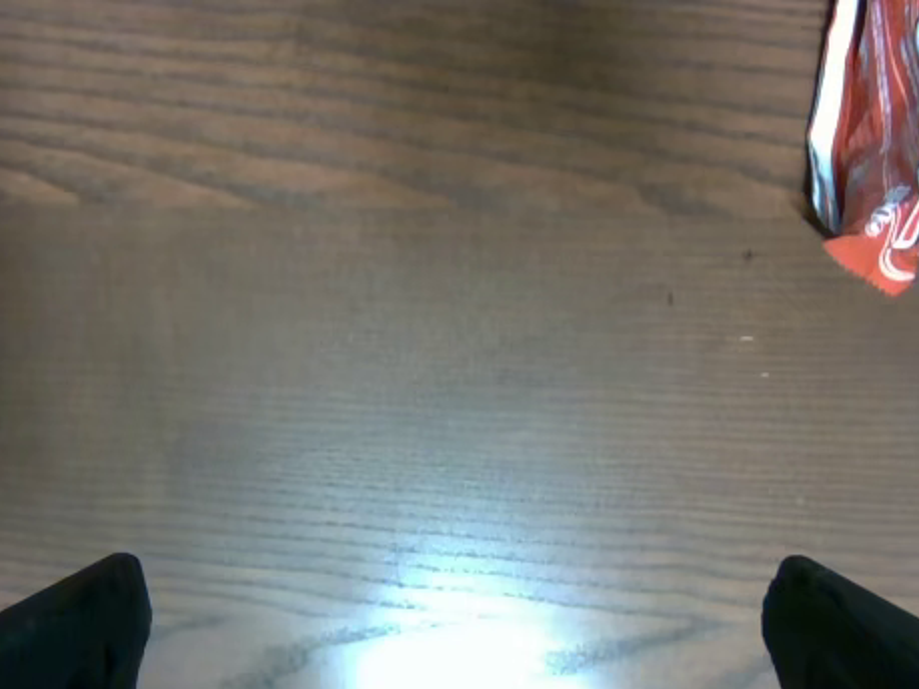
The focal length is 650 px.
Operator: Teleop check — nudging the hand 0.1 metres forward, would it still be short of the orange-red chocolate snack wrapper located at column 877, row 129?
Robot: yes
Operator: To have my jaws aim straight at the orange-red chocolate snack wrapper located at column 877, row 129, which way in my camera view: up or down? Reply in plain English.
Robot: In the wrist camera image, pointing straight at the orange-red chocolate snack wrapper located at column 877, row 129 requires the gripper to move up.
Operator: Measure the sideways offset of the orange-red chocolate snack wrapper located at column 877, row 129 from the jaws. Use m. Reply in plain English.
Robot: The arm's lateral step to align the jaws with the orange-red chocolate snack wrapper located at column 877, row 129 is 0.180 metres to the right.
